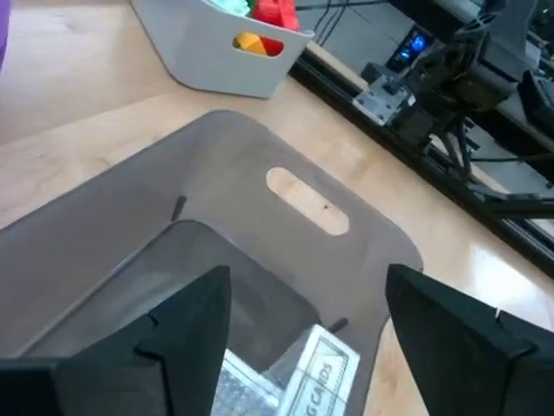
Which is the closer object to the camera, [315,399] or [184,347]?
[184,347]

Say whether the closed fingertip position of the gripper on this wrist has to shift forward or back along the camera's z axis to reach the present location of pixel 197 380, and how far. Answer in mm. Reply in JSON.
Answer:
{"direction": "back", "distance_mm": 35}

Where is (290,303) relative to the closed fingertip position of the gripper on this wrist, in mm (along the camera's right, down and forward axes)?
(0, 42, 133)

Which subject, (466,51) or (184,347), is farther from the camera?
(466,51)

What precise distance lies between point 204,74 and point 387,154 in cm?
24.8

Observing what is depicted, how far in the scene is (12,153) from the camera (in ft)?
0.717

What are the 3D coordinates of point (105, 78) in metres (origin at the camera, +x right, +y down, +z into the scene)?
(-0.142, -0.108, 0.308)

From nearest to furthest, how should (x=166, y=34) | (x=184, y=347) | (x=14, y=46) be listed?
(x=184, y=347)
(x=14, y=46)
(x=166, y=34)

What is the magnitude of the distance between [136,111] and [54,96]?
58mm

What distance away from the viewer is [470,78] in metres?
0.400

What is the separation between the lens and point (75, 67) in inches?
11.75

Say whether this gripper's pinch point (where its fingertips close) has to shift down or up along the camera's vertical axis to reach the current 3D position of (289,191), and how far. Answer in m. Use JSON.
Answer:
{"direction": "up", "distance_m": 0.035}

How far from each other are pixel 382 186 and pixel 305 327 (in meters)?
0.224

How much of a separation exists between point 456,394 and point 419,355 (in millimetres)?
14

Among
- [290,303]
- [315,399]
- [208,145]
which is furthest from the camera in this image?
[290,303]

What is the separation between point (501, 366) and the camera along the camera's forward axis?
6.0 centimetres

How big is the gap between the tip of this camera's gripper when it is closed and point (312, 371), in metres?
0.031

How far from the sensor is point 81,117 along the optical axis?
0.869 ft

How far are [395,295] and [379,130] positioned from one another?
406 millimetres

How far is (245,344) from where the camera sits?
0.208 meters

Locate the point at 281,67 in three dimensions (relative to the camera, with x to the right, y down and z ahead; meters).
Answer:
(0.004, -0.144, 0.386)

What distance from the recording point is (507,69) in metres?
0.394

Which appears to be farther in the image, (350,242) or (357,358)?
(350,242)

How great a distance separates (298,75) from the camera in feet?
1.609

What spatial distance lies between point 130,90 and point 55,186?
12.8 cm

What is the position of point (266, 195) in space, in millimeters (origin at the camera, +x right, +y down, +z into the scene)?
(-7, -7, 228)

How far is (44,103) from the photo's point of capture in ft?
0.842
